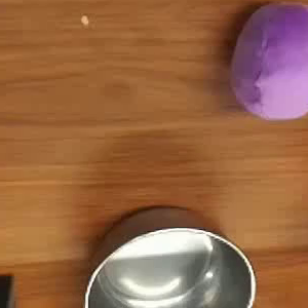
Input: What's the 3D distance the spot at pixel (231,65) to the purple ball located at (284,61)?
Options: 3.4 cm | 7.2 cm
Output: 7.2 cm
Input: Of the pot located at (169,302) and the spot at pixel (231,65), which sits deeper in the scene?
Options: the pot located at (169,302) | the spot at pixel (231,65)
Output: the pot located at (169,302)
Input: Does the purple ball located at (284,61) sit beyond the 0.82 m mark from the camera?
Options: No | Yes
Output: No
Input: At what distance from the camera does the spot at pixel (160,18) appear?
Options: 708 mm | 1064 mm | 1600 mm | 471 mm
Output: 471 mm
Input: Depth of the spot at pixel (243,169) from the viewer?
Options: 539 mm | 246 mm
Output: 539 mm
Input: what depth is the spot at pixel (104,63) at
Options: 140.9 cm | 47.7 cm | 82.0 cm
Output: 47.7 cm
